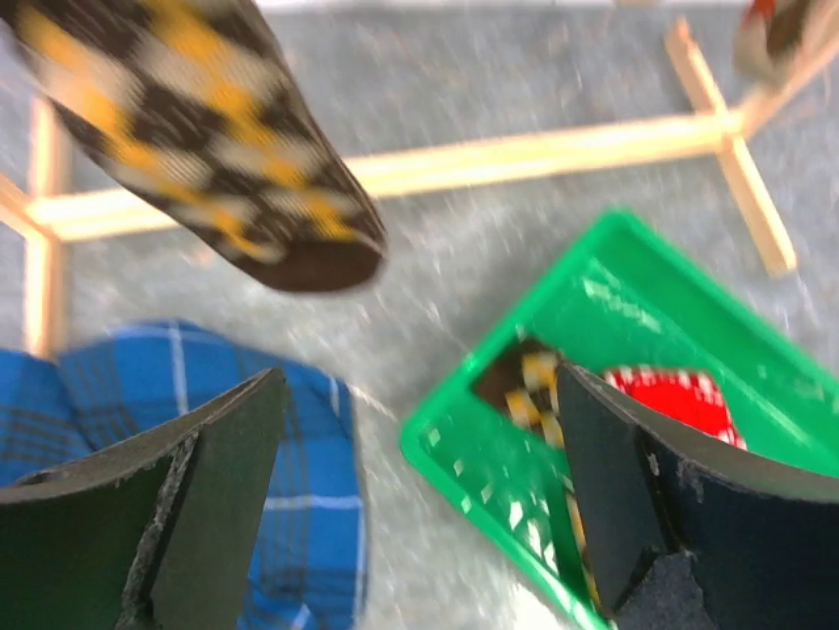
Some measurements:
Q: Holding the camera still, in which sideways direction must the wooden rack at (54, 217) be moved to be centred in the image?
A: right
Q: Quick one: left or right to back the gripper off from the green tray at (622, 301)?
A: left
